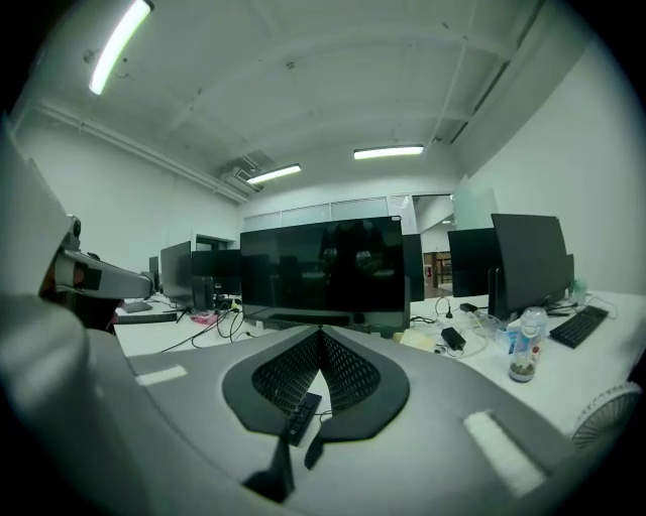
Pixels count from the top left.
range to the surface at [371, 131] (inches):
97
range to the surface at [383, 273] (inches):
17
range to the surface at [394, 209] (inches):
110
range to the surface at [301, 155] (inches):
126
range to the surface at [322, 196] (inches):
125
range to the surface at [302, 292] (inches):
20
